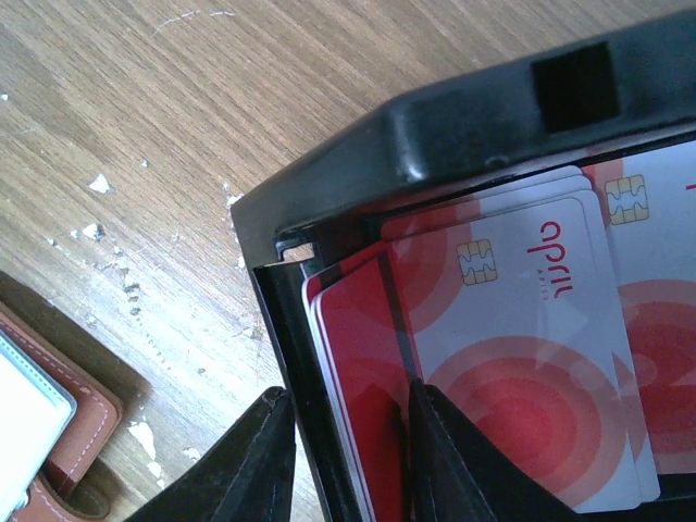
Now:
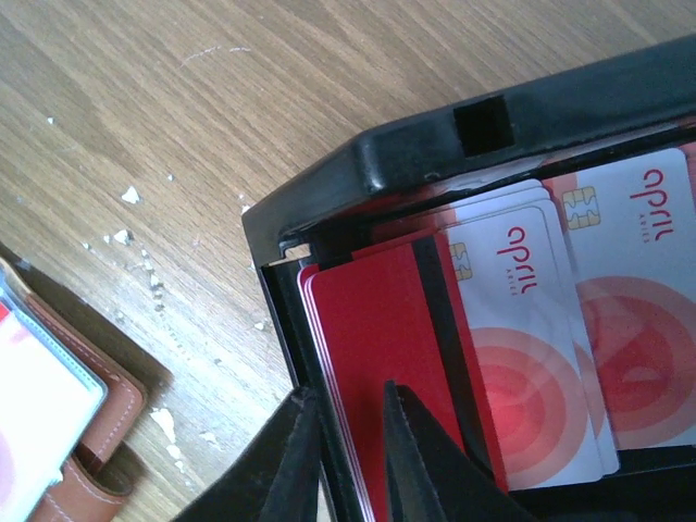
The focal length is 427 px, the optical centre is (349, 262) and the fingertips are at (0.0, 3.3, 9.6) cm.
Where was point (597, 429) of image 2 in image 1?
[636, 451]
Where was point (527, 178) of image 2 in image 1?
[566, 165]
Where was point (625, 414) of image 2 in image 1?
[669, 436]
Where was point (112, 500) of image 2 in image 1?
out of view
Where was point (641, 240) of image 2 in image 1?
[695, 242]
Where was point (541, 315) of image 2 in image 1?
[575, 323]
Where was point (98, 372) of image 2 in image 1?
[66, 385]
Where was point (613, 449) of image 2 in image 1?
[654, 473]
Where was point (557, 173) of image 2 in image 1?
[600, 159]
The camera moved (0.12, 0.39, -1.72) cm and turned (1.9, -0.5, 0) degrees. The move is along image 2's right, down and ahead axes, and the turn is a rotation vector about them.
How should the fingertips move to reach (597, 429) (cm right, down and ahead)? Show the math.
Same point in image 1: (636, 451)
Lens distortion: small
With the camera's turn undone = (636, 451) rotated by (-1.9, 0.5, 0) degrees = (646, 469)
Parallax in x = 646 - 597 = 49 px
Pixels from centre = 646 - 349 = 297 px
Depth = (focal length * move right - pixels from centre * move ahead) / parallax = (427 * 0.12 - 297 * (-1.72)) / 49 = (51.24 - (-510.84)) / 49 = 562.08 / 49 = 11.5 cm
Right of the camera = (x - centre x) * depth / focal length = (597 - 349) * 11.5 / 427 = 6.7 cm
Down from the camera = (y - centre y) * depth / focal length = (429 - 262) * 11.5 / 427 = 4.5 cm
Offset = (right, down, depth) - fingertips = (6.7, 4.5, 11.5) - (0.0, 3.3, 9.6) = (6.7, 1.2, 1.9) cm
Between the fingers? no
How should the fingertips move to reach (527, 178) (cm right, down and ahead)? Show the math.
Same point in image 1: (566, 165)
Lens distortion: small
With the camera's turn undone = (566, 165) rotated by (-1.9, 0.5, 0) degrees = (569, 179)
Parallax in x = 569 - 527 = 42 px
Pixels from centre = 569 - 349 = 220 px
Depth = (focal length * move right - pixels from centre * move ahead) / parallax = (427 * 0.12 - 220 * (-1.72)) / 42 = (51.24 - (-378.4)) / 42 = 429.64 / 42 = 10.2 cm
Right of the camera = (x - centre x) * depth / focal length = (527 - 349) * 10.2 / 427 = 4.3 cm
Down from the camera = (y - centre y) * depth / focal length = (178 - 262) * 10.2 / 427 = -2.0 cm
Offset = (right, down, depth) - fingertips = (4.3, -2.0, 10.2) - (0.0, 3.3, 9.6) = (4.3, -5.3, 0.6) cm
Between the fingers? no
